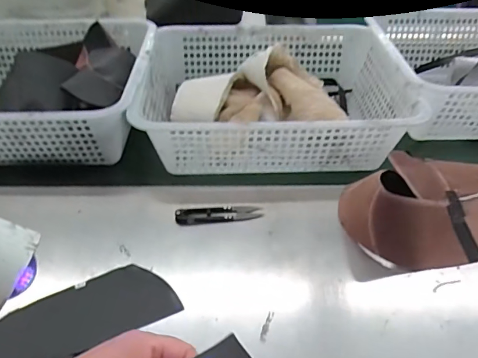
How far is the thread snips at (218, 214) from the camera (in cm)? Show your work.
Edges: (174, 217), (262, 212)
Actual size ≈ 10.6 cm
Size in the image = √((262 − 174)² + (217 − 212)²) = 88 px
Focal length ≈ 410 px
Depth = focal length × actual size ÷ size in the image = 410 × 10.6 ÷ 88 = 49.4 cm
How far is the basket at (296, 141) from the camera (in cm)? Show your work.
Edges: (126, 111), (428, 107)
Actual size ≈ 47.3 cm
Size in the image = √((428 − 126)² + (111 − 107)²) = 302 px
Depth = focal length × actual size ÷ size in the image = 410 × 47.3 ÷ 302 = 64.2 cm
